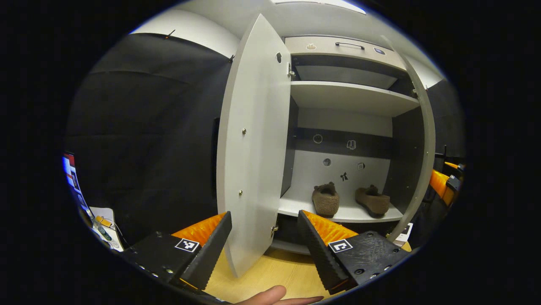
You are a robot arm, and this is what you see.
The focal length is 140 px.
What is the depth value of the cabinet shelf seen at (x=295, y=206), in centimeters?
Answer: Around 41.3cm.
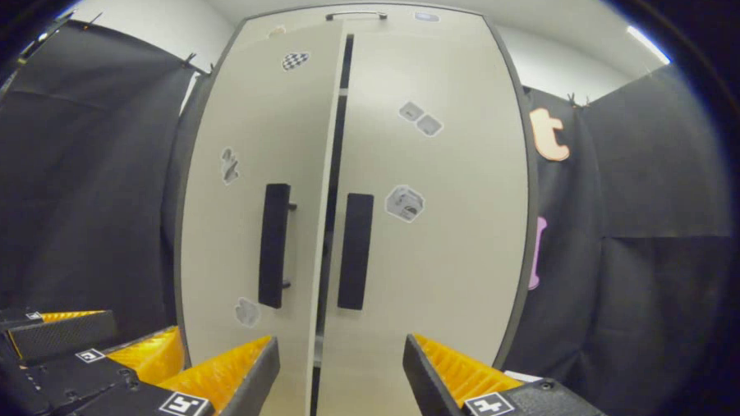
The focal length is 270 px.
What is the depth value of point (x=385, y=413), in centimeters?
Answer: Around 26.7cm.
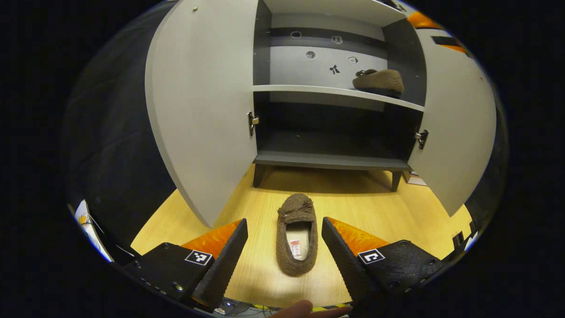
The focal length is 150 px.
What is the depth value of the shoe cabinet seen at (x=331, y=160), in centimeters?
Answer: Around 36.9cm.
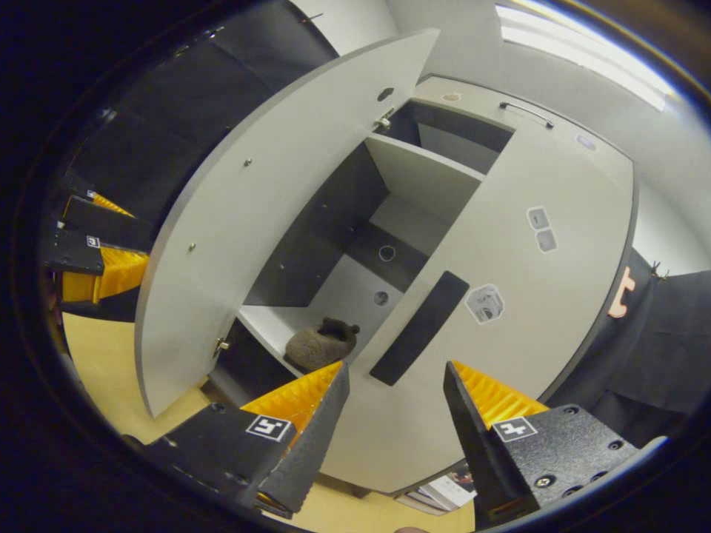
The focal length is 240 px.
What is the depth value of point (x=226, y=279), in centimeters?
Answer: Around 34.8cm.
